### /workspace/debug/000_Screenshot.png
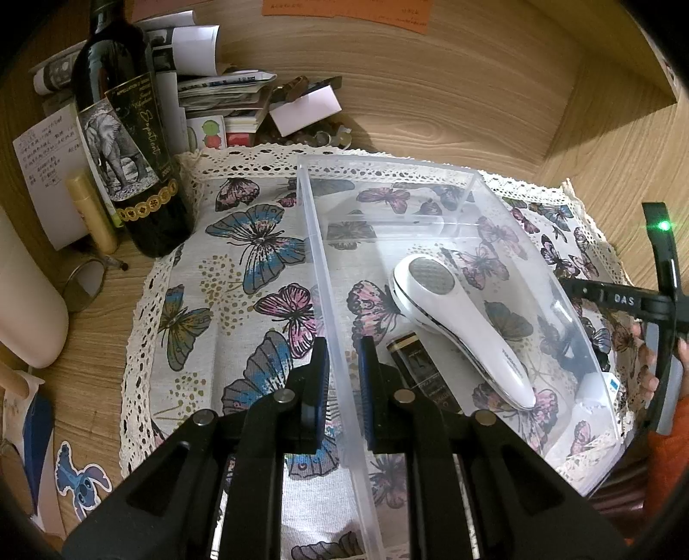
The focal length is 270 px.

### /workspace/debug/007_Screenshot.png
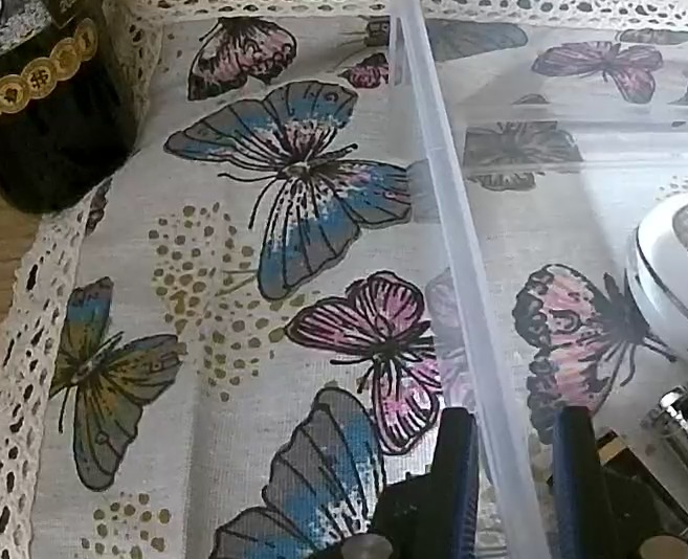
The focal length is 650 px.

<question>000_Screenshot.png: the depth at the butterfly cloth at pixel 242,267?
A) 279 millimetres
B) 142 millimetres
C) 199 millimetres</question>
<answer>C</answer>
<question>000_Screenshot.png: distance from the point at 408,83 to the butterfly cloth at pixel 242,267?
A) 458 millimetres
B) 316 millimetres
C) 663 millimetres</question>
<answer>B</answer>
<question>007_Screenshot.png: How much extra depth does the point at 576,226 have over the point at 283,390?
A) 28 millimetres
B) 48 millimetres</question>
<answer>A</answer>
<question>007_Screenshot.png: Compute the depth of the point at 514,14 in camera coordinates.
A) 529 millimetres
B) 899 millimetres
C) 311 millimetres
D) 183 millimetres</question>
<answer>D</answer>
